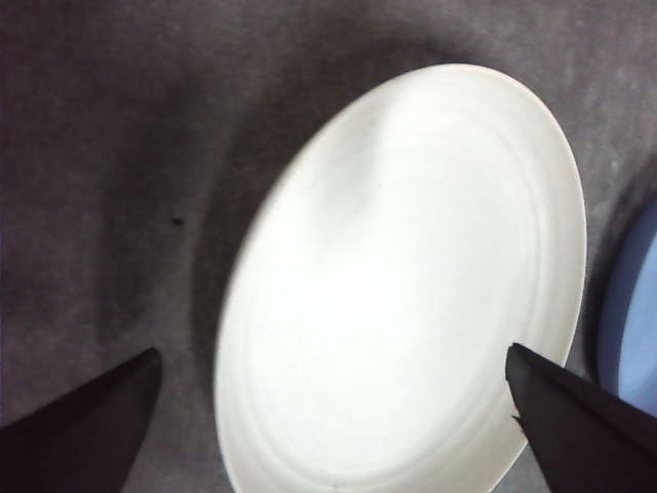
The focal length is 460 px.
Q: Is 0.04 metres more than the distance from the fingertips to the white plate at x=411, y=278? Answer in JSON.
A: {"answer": false}
